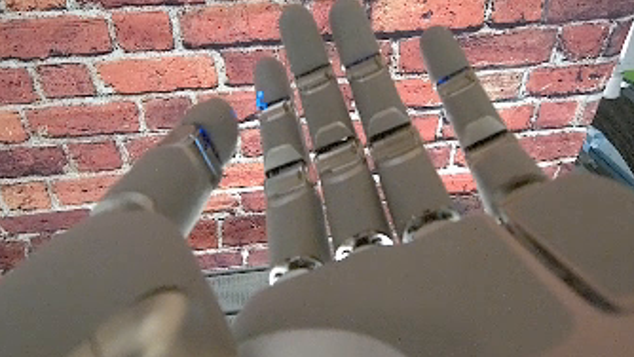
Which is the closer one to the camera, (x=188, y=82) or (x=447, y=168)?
(x=188, y=82)

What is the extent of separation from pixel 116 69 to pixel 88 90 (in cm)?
6.2

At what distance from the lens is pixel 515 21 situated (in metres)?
0.691

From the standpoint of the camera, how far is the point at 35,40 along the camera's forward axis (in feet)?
2.050

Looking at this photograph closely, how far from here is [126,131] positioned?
0.729m

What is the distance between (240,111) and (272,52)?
115 mm

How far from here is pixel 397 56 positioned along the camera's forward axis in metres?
0.700

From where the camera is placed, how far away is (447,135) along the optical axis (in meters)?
0.813

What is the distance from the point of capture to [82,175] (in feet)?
2.539

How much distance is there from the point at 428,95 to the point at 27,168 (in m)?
0.726

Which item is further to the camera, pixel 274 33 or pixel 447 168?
pixel 447 168

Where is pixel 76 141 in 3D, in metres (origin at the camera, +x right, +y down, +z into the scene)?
(-0.418, -0.061, 0.730)

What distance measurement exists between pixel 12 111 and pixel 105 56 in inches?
7.48

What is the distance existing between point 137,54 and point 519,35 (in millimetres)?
628

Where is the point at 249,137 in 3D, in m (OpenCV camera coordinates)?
(-0.123, -0.070, 0.764)

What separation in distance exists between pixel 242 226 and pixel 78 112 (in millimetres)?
361

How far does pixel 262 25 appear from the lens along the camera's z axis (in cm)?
64.7

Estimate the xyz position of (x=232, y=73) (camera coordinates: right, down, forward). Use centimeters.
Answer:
(-13.9, -16.1, 68.6)

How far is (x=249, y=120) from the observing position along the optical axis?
0.742 meters

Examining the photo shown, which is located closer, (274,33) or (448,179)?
(274,33)

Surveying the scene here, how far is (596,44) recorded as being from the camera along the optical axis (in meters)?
0.736
